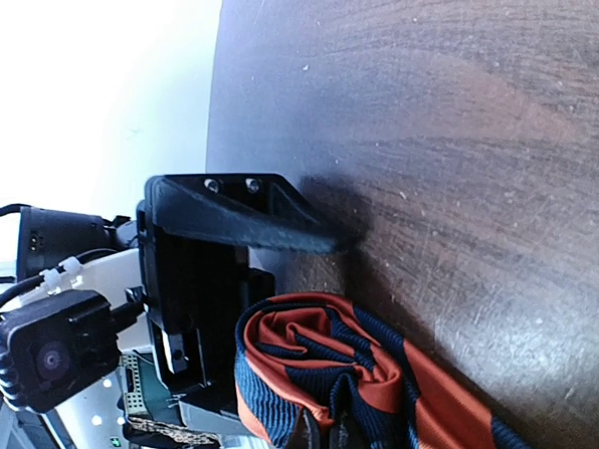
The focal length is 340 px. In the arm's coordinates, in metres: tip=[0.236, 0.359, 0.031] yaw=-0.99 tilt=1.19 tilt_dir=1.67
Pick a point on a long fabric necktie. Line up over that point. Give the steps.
Long fabric necktie: pixel (314, 354)
Going straight down, the gripper lands at: (326, 421)
Error right in the image ≈ -0.005 m
Error up in the image ≈ 0.021 m
Image right, in the arm's axes = (cos(yaw), sin(yaw)) = (cos(-0.99), sin(-0.99)) = (0.549, -0.836)
Image up, in the arm's axes = (-sin(yaw), cos(yaw)) = (0.836, 0.549)
Move = error right * image right + error up * image up = -0.005 * (0.549, -0.836) + 0.021 * (0.836, 0.549) = (0.015, 0.016) m
Goal = tip + move = (0.236, 0.359) + (0.015, 0.016) = (0.251, 0.375) m
Length of the move = sqrt(0.015^2 + 0.016^2) = 0.022 m
Lined up before the move (within 0.02 m)? 0.022 >= 0.02, so no
